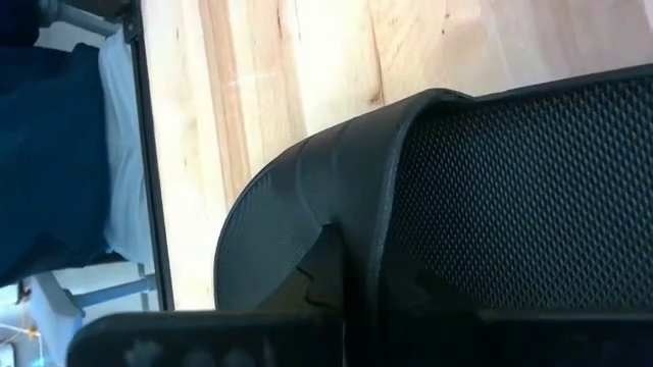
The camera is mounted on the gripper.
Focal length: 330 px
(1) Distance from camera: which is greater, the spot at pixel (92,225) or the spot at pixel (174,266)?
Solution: the spot at pixel (92,225)
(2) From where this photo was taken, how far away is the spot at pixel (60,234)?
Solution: 59.4 centimetres
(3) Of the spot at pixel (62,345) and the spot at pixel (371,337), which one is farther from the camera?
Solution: the spot at pixel (62,345)
